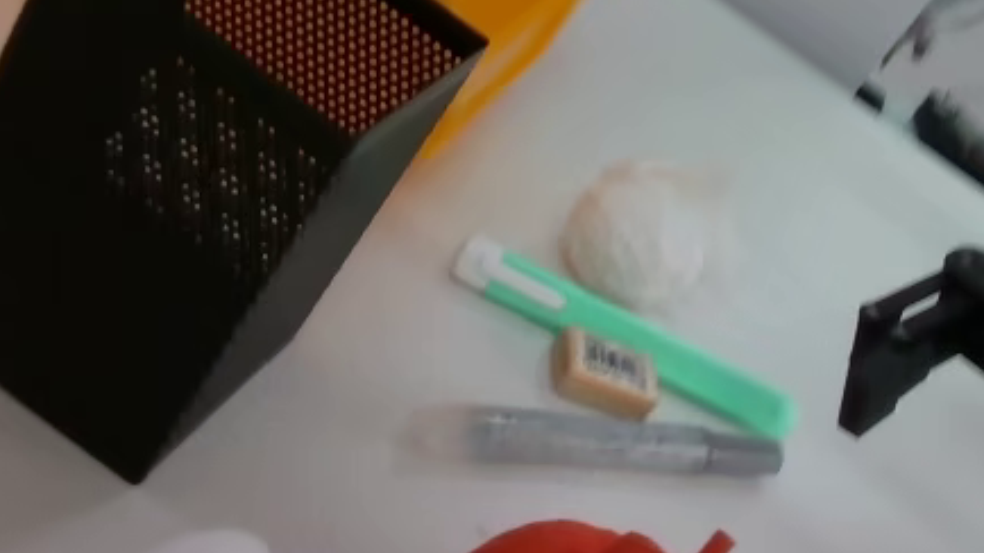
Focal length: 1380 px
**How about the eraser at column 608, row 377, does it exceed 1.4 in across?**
no

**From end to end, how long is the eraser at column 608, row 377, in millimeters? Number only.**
35

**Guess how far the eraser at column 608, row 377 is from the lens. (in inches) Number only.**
16.9

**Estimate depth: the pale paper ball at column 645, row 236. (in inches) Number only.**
18.1

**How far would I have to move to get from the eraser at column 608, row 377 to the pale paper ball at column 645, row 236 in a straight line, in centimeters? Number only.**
5.3

